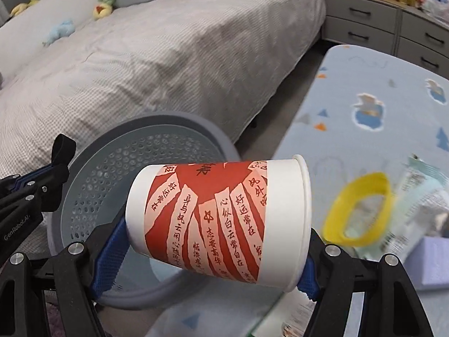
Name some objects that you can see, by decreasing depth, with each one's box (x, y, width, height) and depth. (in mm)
1. gray plastic basket: [48, 112, 192, 197]; 343 mm
2. yellow plastic ring: [323, 172, 70, 75]; 178 mm

